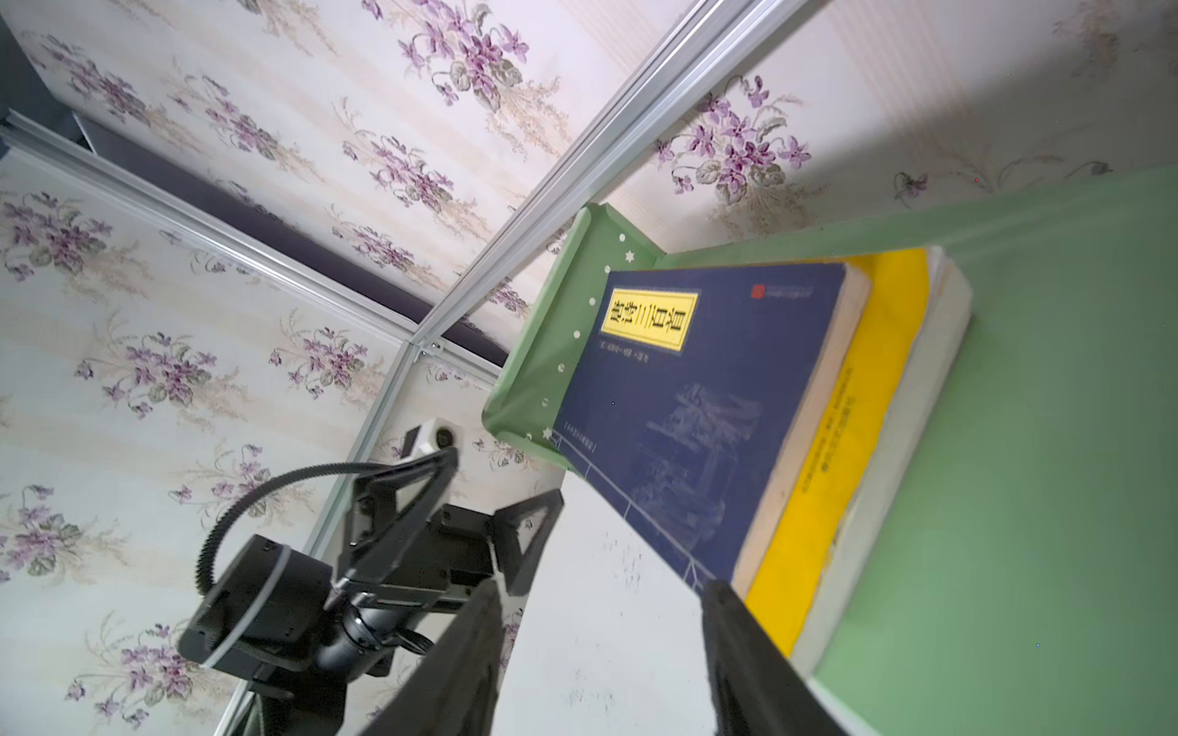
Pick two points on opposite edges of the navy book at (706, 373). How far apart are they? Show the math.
True size ≈ 12.8 cm
Endpoints: (644, 538), (746, 267)
Size in the image = √((746 − 644)² + (538 − 267)²) = 290 px
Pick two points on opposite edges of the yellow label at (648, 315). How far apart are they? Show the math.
True size ≈ 3.1 cm
Endpoints: (642, 342), (654, 291)
Size in the image = √((654 − 642)² + (342 − 291)²) = 52 px
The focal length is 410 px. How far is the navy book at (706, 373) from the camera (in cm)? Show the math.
Distance from the camera = focal length × true size / size in the image = 410 × 12.8 / 290 = 18.1 cm
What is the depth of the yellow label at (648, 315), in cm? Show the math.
Distance from the camera = focal length × true size / size in the image = 410 × 3.1 / 52 = 24.4 cm
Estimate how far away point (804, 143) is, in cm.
31.5
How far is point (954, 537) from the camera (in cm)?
13.4
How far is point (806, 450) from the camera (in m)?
0.154
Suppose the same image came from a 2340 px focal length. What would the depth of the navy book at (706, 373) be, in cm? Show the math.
Distance from the camera = focal length × true size / size in the image = 2340 × 12.8 / 290 = 103.3 cm
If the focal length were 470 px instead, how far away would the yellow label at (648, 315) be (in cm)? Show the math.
Distance from the camera = focal length × true size / size in the image = 470 × 3.1 / 52 = 28.0 cm
